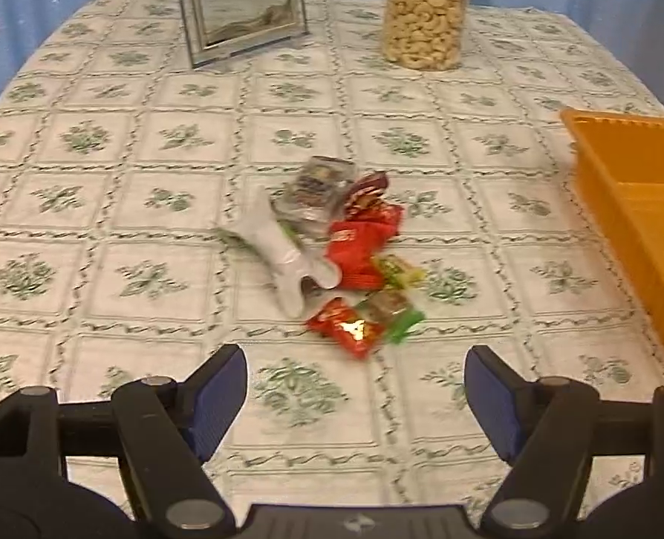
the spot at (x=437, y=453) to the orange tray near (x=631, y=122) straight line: 14.6 inches.
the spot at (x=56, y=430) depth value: 3.2 inches.
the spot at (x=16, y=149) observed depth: 18.2 inches.
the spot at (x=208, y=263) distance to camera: 15.3 inches.
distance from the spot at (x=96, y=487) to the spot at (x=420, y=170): 14.4 inches.
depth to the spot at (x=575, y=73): 25.9 inches.
